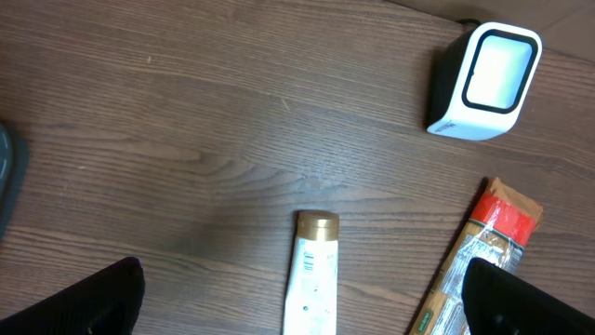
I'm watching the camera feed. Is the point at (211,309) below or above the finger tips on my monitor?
below
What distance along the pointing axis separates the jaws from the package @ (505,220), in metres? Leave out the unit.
0.244
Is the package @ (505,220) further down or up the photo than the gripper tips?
up
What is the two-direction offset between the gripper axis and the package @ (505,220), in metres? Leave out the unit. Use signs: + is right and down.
[0.264, 0.155]
